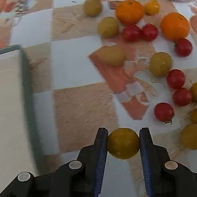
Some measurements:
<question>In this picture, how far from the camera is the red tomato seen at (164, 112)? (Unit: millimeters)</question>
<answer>about 164 mm</answer>
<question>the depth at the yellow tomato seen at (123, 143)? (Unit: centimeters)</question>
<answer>about 11.2 cm</answer>
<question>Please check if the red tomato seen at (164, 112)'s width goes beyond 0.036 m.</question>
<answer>no</answer>
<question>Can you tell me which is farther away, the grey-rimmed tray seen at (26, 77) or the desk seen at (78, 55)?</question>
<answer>the desk</answer>
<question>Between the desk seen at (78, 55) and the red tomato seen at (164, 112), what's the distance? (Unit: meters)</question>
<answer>about 0.115 m</answer>
